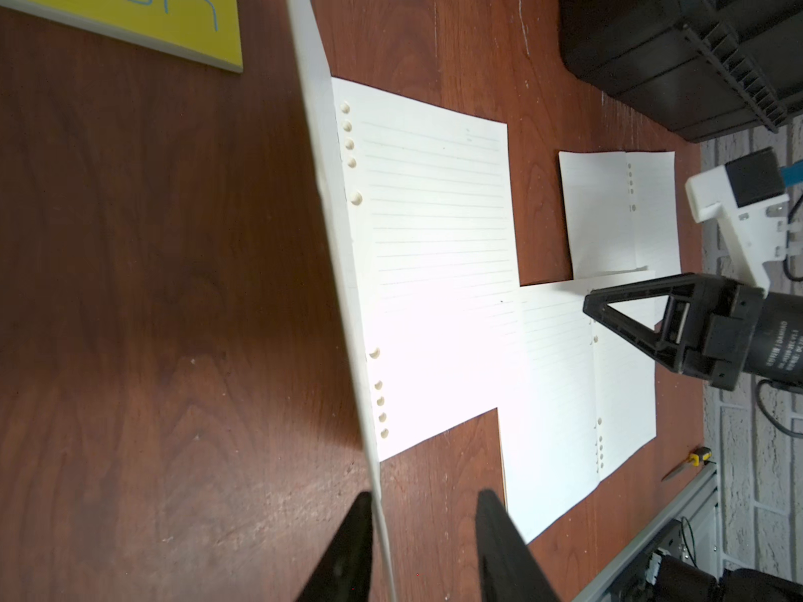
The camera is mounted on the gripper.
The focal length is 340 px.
What left-right shift would put the TCP in line with the page near x=424, y=157?
left 0.4 centimeters
State the gripper-frame displacement from the fingertips to the yellow notebook near x=187, y=28.
left 10.9 centimeters, up 12.4 centimeters and forward 12.5 centimeters
Tool tip moves 8.8 centimeters along its heading. Still short of the page near x=424, y=157 afterwards?
yes
